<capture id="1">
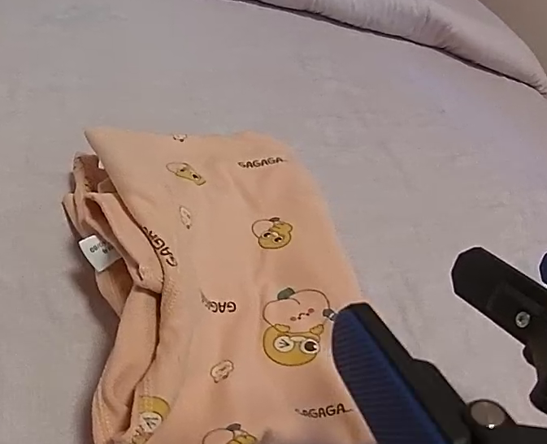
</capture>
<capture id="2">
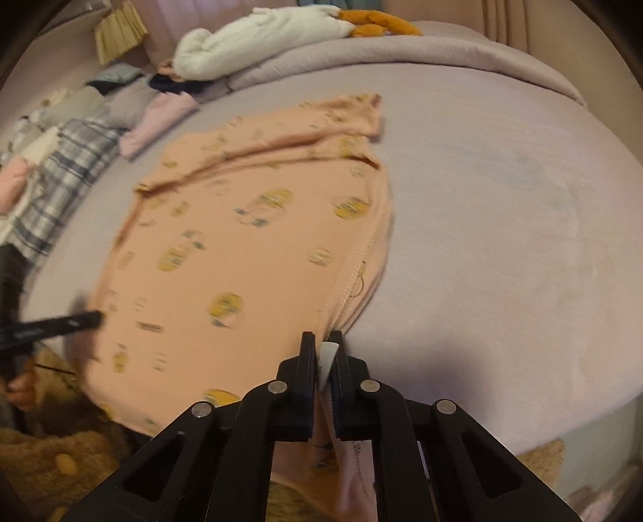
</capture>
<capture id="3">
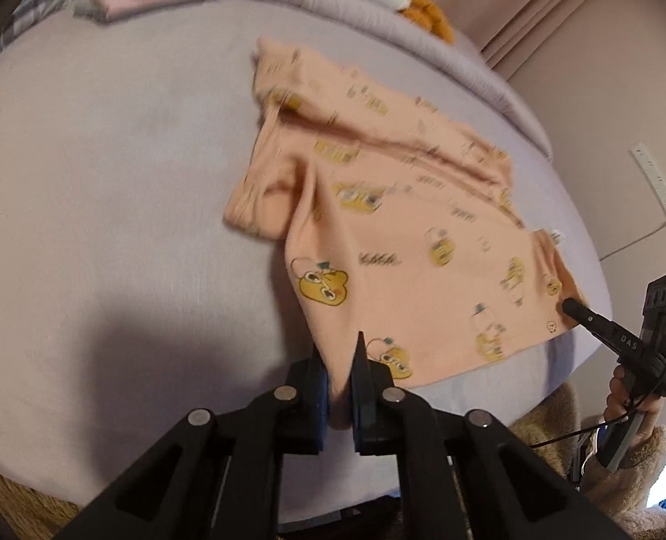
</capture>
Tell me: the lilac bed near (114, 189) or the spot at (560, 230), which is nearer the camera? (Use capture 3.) The lilac bed near (114, 189)
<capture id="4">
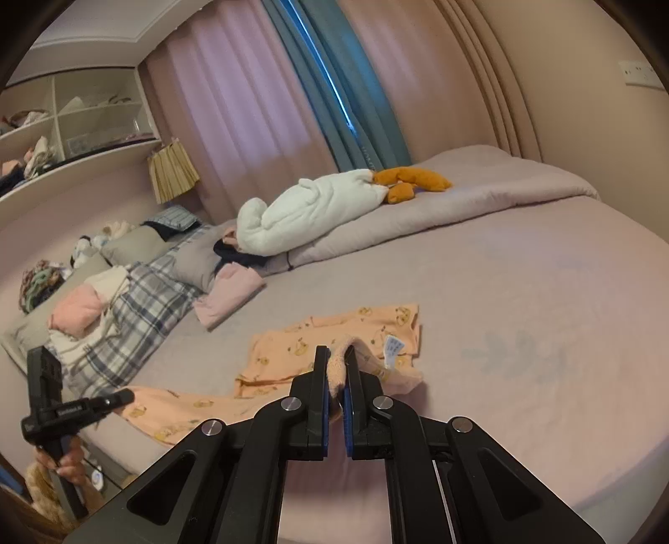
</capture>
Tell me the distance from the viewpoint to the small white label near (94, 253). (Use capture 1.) Around 10.4 inches
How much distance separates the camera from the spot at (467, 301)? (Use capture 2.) Around 4.6 inches
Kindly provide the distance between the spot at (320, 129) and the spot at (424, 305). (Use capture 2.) Around 8.7 inches
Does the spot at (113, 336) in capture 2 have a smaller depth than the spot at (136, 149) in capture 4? Yes
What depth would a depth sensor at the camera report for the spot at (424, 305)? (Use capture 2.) Around 4.8 inches
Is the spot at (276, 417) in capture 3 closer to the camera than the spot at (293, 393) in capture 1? Yes
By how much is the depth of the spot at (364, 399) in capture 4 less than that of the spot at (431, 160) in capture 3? 7.4 inches
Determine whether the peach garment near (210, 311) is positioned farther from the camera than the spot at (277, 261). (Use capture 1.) No
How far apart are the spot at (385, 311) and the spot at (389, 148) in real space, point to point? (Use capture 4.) Around 46.7 inches
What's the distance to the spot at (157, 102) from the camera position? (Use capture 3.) Around 6.1 inches
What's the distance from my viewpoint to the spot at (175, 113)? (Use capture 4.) Around 51.4 inches
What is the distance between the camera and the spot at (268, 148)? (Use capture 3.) Around 6.8 inches
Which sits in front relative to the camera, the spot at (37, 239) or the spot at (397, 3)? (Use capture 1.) The spot at (37, 239)
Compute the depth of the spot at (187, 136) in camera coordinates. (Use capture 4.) Around 55.1 inches
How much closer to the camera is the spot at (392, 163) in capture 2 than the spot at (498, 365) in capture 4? 3.3 inches
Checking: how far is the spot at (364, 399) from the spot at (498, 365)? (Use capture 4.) Around 11.4 inches
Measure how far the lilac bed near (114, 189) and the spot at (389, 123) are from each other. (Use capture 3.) Around 10.1 inches
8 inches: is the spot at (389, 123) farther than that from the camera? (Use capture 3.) Yes
